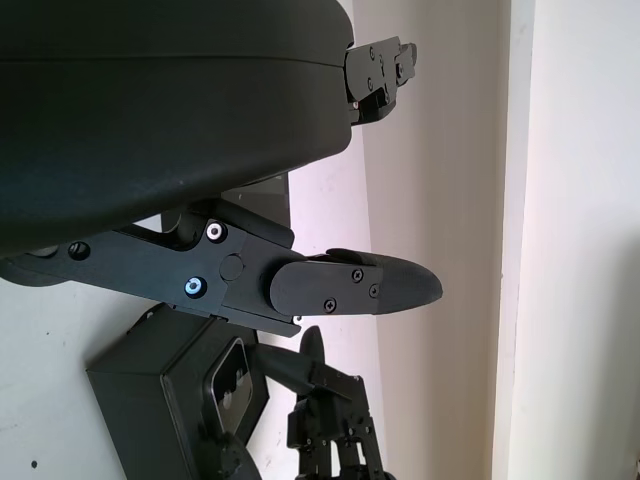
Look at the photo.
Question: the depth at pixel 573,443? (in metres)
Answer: I'd estimate 0.499 metres.

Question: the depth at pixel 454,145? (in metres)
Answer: I'd estimate 0.460 metres.

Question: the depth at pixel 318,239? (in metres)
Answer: I'd estimate 0.385 metres.

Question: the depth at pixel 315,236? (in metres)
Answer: I'd estimate 0.377 metres.

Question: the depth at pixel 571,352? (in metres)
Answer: I'd estimate 0.468 metres.

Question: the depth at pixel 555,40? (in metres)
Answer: I'd estimate 0.389 metres.

